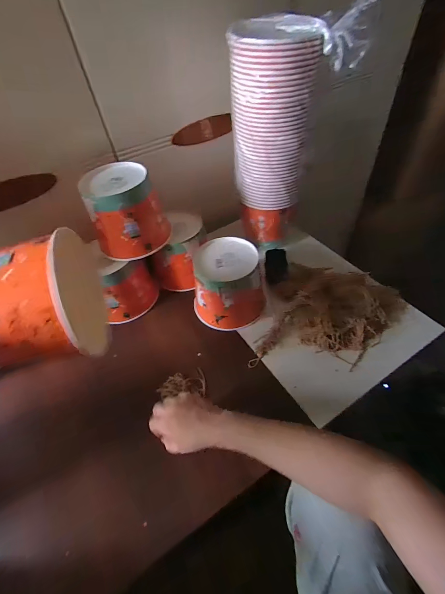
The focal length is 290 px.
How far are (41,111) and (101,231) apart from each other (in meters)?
0.464

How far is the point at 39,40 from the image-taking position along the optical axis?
68.4cm

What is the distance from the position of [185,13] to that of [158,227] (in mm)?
586

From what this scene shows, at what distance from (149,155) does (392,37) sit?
2.666ft

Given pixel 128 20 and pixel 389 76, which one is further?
pixel 389 76

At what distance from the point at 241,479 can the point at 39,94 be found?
98.1 cm

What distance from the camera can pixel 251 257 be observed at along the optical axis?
57.2 cm

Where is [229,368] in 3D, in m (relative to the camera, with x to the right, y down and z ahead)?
(0.014, 0.143, 0.575)

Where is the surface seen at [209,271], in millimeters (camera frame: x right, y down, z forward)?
(-25, -50, 563)

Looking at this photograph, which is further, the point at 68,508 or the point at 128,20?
the point at 128,20

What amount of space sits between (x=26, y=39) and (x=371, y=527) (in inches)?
43.74

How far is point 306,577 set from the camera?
38.8 cm

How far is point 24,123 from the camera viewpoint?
2.419ft

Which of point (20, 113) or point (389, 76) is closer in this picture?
point (20, 113)

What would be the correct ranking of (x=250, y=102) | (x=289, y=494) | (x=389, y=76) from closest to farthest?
(x=289, y=494)
(x=250, y=102)
(x=389, y=76)

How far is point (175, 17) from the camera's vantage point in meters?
0.734

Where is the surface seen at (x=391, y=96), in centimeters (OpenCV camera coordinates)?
(56.9, -67.6, 97.4)

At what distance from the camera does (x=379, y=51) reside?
91.0 cm

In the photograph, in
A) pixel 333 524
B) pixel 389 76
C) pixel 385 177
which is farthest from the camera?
pixel 385 177

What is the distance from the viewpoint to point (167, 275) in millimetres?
680

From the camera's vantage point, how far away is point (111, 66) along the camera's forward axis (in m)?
0.785

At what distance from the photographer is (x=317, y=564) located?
0.372m

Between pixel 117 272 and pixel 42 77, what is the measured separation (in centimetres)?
55.4
